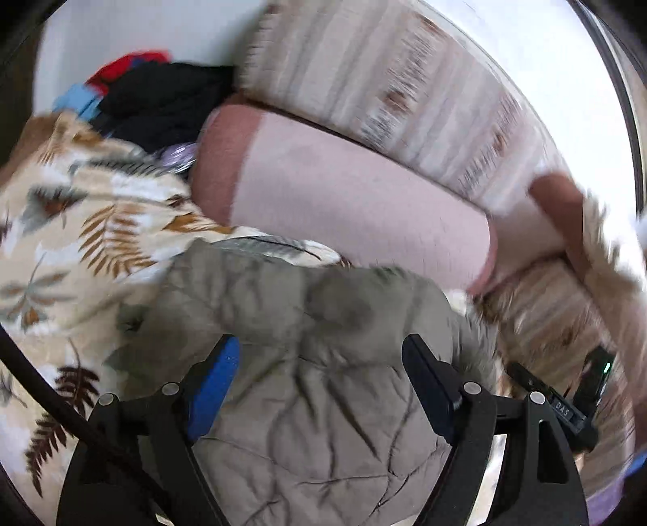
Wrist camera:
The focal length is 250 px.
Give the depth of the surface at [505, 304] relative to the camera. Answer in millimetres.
Close to 599mm.
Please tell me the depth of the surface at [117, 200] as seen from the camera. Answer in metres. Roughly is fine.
About 0.30m from the camera.
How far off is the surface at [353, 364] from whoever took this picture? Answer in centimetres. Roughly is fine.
Approximately 23cm.
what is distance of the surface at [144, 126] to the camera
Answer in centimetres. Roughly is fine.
33cm from the camera.
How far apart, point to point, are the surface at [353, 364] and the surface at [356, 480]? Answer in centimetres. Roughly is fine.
Estimated: 13cm.
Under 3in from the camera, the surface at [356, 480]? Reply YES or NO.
NO
